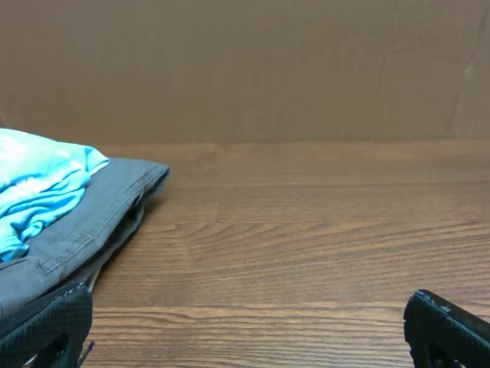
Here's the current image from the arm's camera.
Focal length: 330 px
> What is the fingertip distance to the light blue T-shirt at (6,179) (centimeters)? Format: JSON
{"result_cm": 31.2}
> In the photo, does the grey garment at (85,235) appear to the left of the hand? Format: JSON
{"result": true}
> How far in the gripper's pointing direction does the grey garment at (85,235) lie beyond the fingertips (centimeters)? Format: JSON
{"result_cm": 17.3}
